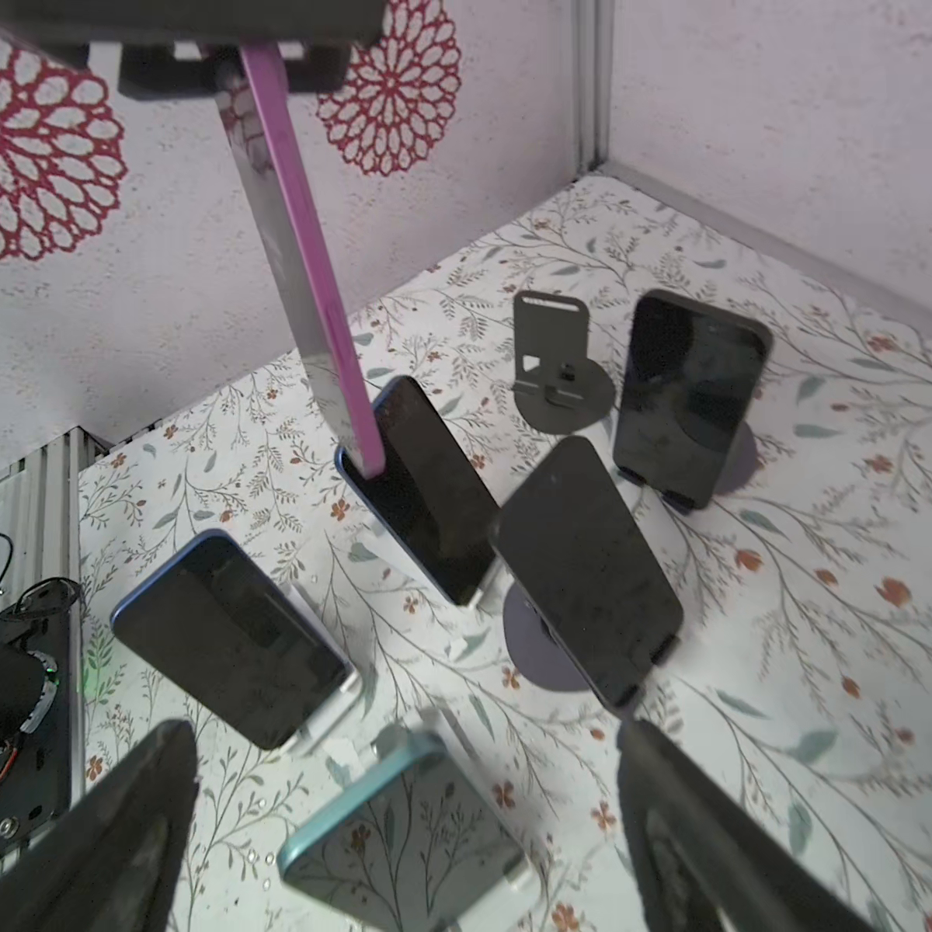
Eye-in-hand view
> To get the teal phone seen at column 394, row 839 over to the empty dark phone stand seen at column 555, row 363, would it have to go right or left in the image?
right
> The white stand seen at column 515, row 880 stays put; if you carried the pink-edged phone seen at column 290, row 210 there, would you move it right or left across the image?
right
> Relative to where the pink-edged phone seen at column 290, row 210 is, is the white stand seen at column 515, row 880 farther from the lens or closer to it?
farther
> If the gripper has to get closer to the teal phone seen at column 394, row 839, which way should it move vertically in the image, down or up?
down
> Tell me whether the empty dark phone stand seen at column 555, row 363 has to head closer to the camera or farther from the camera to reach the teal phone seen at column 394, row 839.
closer
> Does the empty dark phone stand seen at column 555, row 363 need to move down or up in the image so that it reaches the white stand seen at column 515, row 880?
down
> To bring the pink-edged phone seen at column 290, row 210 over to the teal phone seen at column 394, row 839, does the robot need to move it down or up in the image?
down
